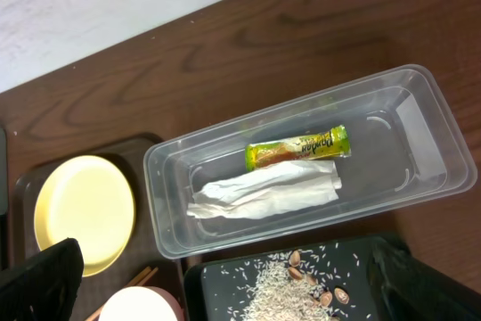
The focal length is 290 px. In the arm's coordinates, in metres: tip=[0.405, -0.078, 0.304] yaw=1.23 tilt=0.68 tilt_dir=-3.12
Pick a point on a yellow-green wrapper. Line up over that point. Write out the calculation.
Yellow-green wrapper: at (327, 144)
Spot straight below the gripper: (282, 230)
Error right in the picture: about 0.059 m
Error up in the picture: about 0.107 m
Picture right, in the arm's axes = (cos(yaw), sin(yaw)) = (cos(1.23), sin(1.23)) = (0.334, 0.942)
Picture up, in the arm's axes = (-sin(yaw), cos(yaw)) = (-0.942, 0.334)
Move = error right * picture right + error up * picture up = 0.059 * (0.334, 0.942) + 0.107 * (-0.942, 0.334) = (-0.081, 0.091) m
Target = tip + move = (0.405, -0.078) + (-0.081, 0.091) = (0.324, 0.013) m
Distance to move = sqrt((-0.081)^2 + 0.091^2) = 0.122 m
Already lined up (within 0.02 m)? 0.122 >= 0.02, so no
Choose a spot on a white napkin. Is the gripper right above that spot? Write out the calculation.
White napkin: at (291, 185)
Spot straight below the gripper: (282, 230)
Error right in the picture: about 0.014 m
Error up in the picture: about 0.055 m
Picture right, in the arm's axes = (cos(yaw), sin(yaw)) = (cos(1.23), sin(1.23)) = (0.334, 0.942)
Picture up, in the arm's axes = (-sin(yaw), cos(yaw)) = (-0.942, 0.334)
Move = error right * picture right + error up * picture up = 0.014 * (0.334, 0.942) + 0.055 * (-0.942, 0.334) = (-0.047, 0.032) m
Target = tip + move = (0.405, -0.078) + (-0.047, 0.032) = (0.358, -0.046) m
Distance to move = sqrt((-0.047)^2 + 0.032^2) = 0.057 m
Lined up (within 0.02 m)? 0.057 >= 0.02, so no
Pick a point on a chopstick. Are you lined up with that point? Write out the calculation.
Chopstick: at (147, 273)
Spot straight below the gripper: (282, 230)
Error right in the picture: about -0.197 m
Error up in the picture: about -0.067 m
Picture right, in the arm's axes = (cos(yaw), sin(yaw)) = (cos(1.23), sin(1.23)) = (0.334, 0.942)
Picture up, in the arm's axes = (-sin(yaw), cos(yaw)) = (-0.942, 0.334)
Move = error right * picture right + error up * picture up = -0.197 * (0.334, 0.942) + (-0.067) * (-0.942, 0.334) = (-0.003, -0.208) m
Target = tip + move = (0.405, -0.078) + (-0.003, -0.208) = (0.402, -0.286) m
Distance to move = sqrt((-0.003)^2 + (-0.208)^2) = 0.208 m
Lined up (within 0.02 m)? 0.208 >= 0.02, so no
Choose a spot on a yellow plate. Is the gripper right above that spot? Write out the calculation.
Yellow plate: at (85, 203)
Spot straight below the gripper: (282, 230)
Error right in the picture: about -0.317 m
Error up in the picture: about 0.034 m
Picture right, in the arm's axes = (cos(yaw), sin(yaw)) = (cos(1.23), sin(1.23)) = (0.334, 0.942)
Picture up, in the arm's axes = (-sin(yaw), cos(yaw)) = (-0.942, 0.334)
Move = error right * picture right + error up * picture up = -0.317 * (0.334, 0.942) + 0.034 * (-0.942, 0.334) = (-0.138, -0.287) m
Target = tip + move = (0.405, -0.078) + (-0.138, -0.287) = (0.267, -0.365) m
Distance to move = sqrt((-0.138)^2 + (-0.287)^2) = 0.318 m
Lined up (within 0.02 m)? 0.318 >= 0.02, so no
